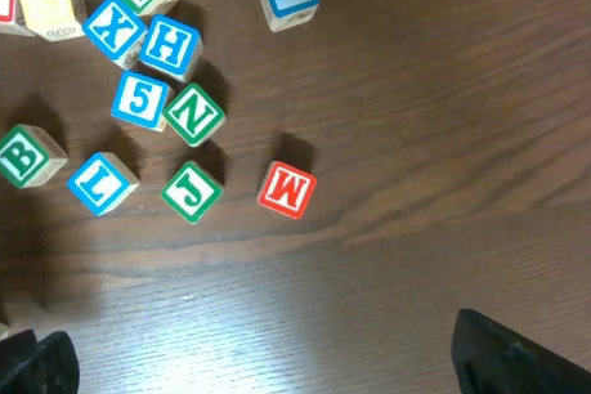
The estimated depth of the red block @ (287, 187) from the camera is 10.7 in.
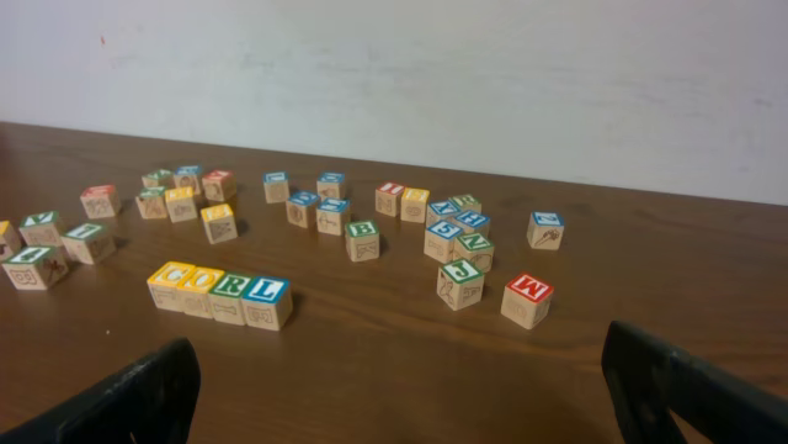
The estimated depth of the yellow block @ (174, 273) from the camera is 13.8 in.
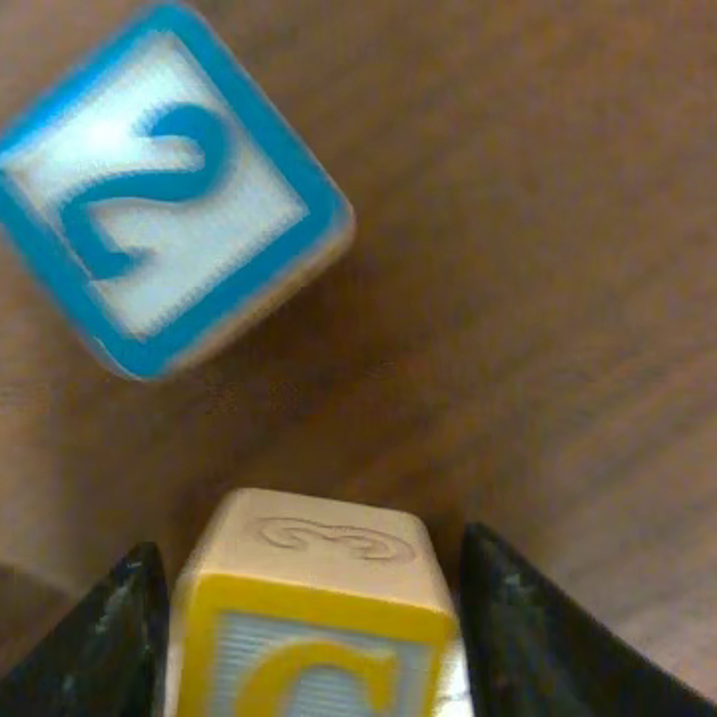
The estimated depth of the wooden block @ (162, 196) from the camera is 2.6 in.
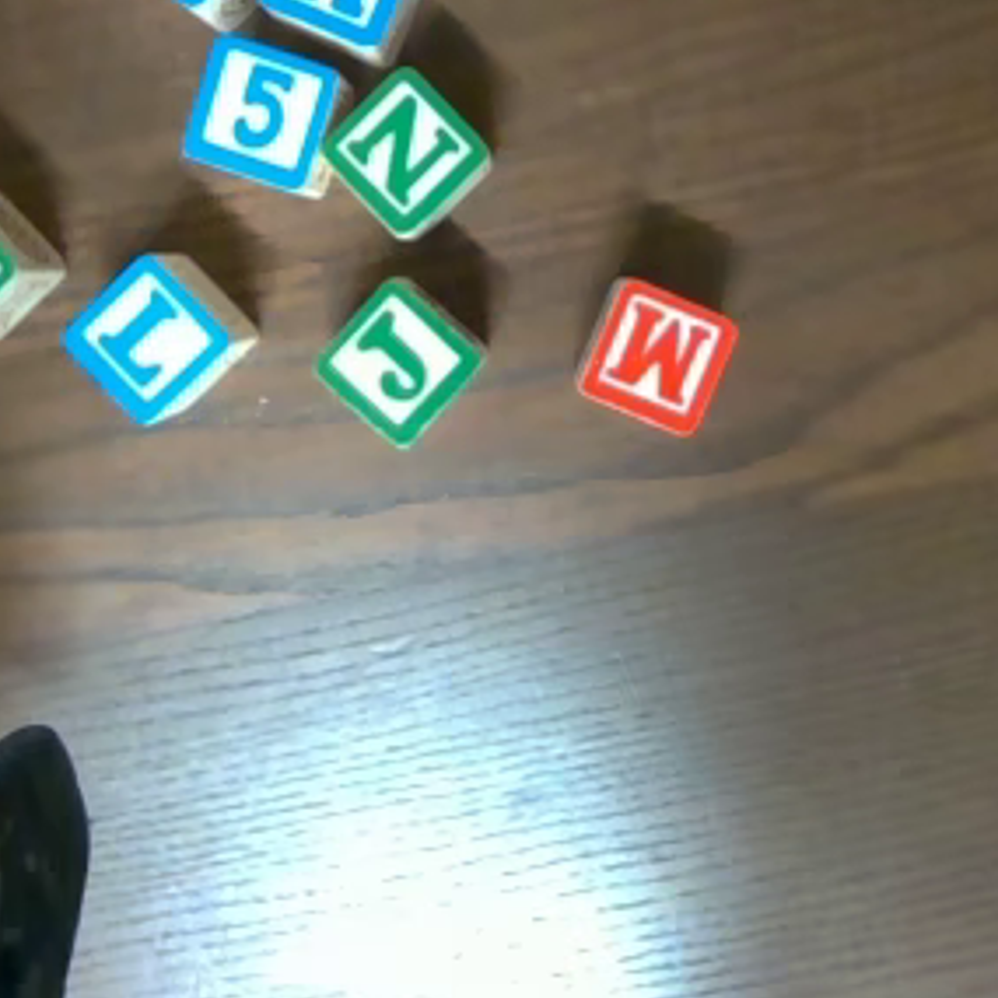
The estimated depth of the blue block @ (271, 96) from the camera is 10.4 in.
